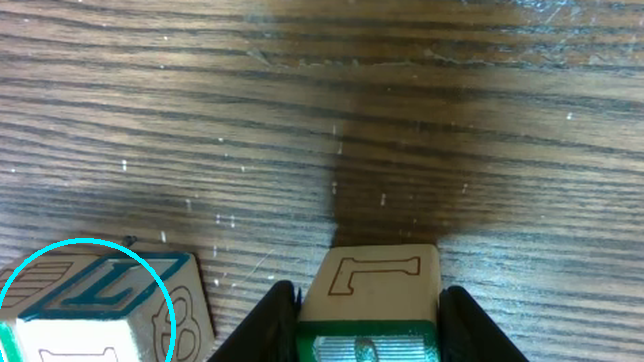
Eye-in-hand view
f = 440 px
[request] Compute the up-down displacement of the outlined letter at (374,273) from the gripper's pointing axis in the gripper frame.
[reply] 0.3 centimeters up
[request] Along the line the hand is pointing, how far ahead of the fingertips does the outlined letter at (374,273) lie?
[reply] 0.8 centimeters
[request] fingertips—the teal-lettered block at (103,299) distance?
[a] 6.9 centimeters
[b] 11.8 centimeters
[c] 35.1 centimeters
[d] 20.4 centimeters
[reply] a
